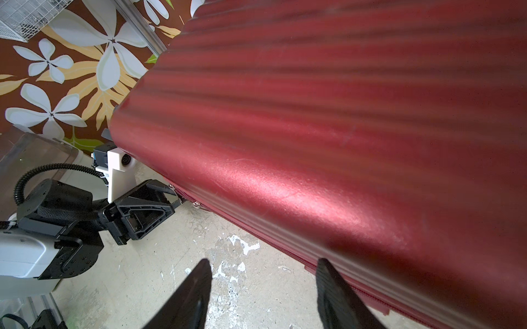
Q1. Is the suitcase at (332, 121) leftward or rightward of the gripper?
A1. right

Q2. Robot self-check: advance 2.2 centimetres in gripper direction; still short of the suitcase? Return a boolean.
A2. True

